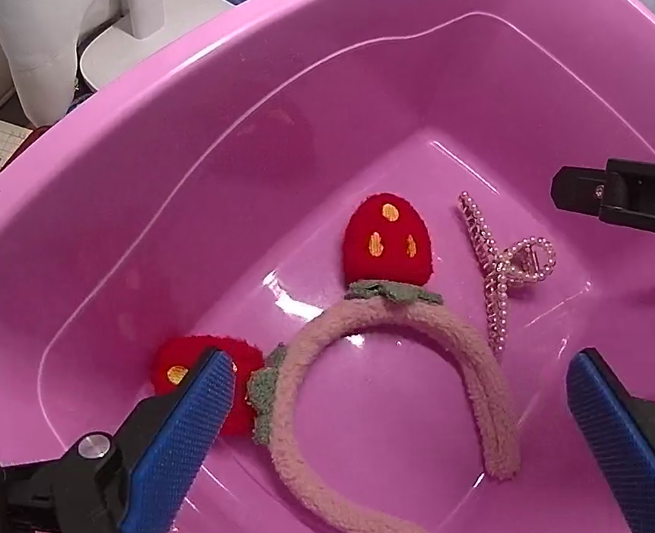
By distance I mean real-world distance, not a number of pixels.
How far is the spot at pixel 43,7 away from the spot at pixel 250,258?
Answer:
That's roughly 20.7 centimetres.
How far is the spot at pixel 571,493 away from the spot at pixel 508,33?
Answer:
That's roughly 27.6 centimetres.
How far is the spot at pixel 436,23 away from the spot at pixel 38,483?
Answer:
That's roughly 26.5 centimetres.
Checking: how far is the spot at pixel 38,483 from my camera right now?
Answer:
Maybe 7.0 centimetres.
Check whether the distance from the camera to the spot at pixel 508,33 exceeds 50 centimetres.
Answer:
No.
distance camera the spot at pixel 43,7
Answer:
About 21.5 centimetres from the camera.
In this photo, does the spot at pixel 543,410 lie less than 20 centimetres from the point the shot was taken from?
Answer:
No.
Which is closer to where the photo was taken from, the spot at pixel 250,258 or the spot at pixel 571,493?
Answer:
Should be the spot at pixel 571,493.
